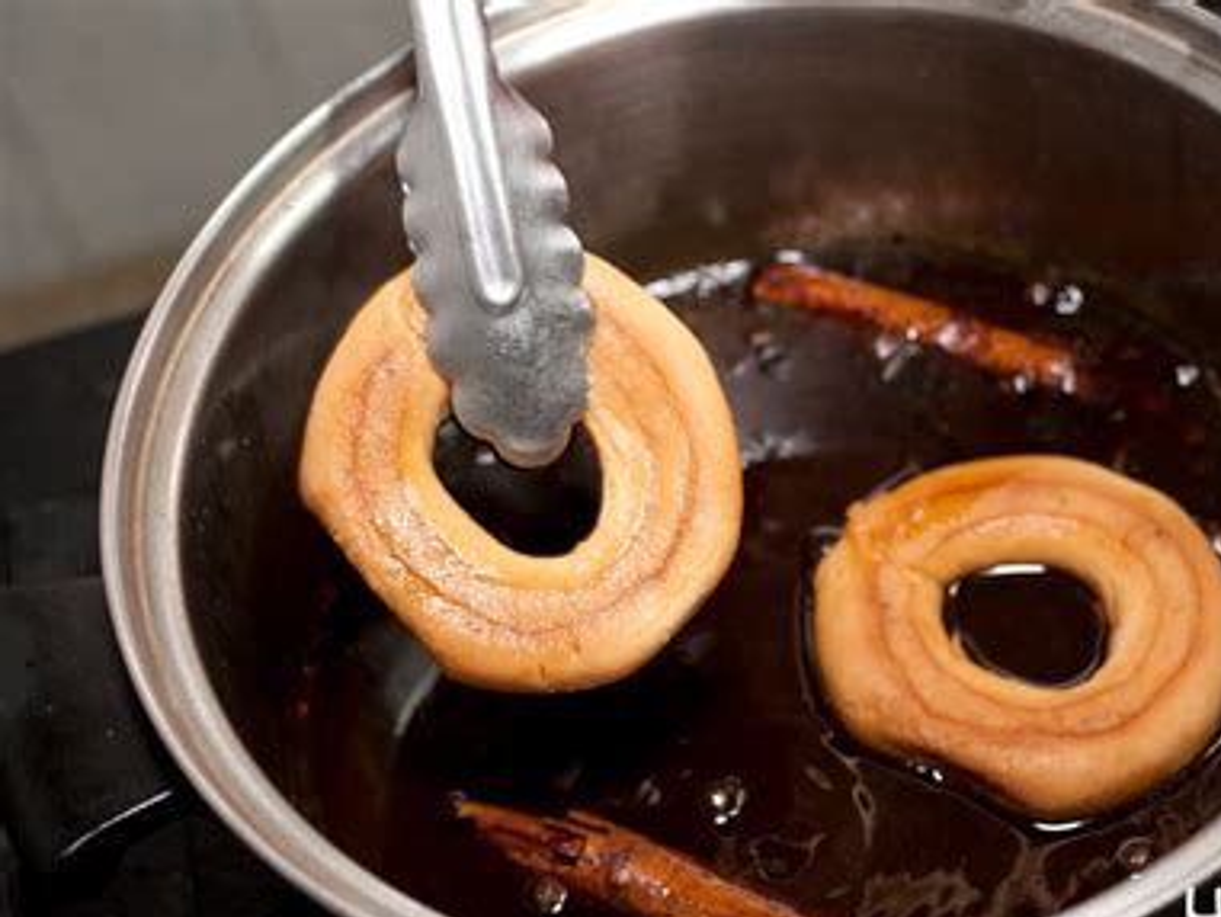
Prompt: How wide does the hand have to open to take the golden brown donut at 491,578?
A: 4 centimetres
B: 16 centimetres
C: 8 centimetres
Response: C

Prompt: What's the distance from my viewpoint to the broken cinnamon stick at 671,892?
A: 52 centimetres
B: 25 centimetres
C: 12 centimetres
D: 5 centimetres
Response: A

Prompt: Could you estimate how far the golden brown donut at 491,578 is from the camera?
A: 30 centimetres
B: 90 centimetres
C: 52 centimetres
Response: C

